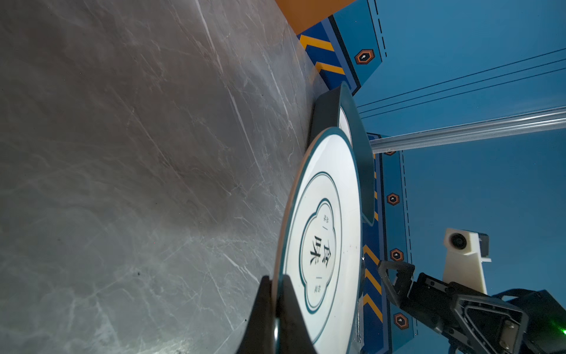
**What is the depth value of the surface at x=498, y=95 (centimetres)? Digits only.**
55.6

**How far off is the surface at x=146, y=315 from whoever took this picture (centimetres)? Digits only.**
16.7

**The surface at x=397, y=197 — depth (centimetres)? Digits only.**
78.3

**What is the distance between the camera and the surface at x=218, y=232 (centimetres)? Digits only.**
23.2

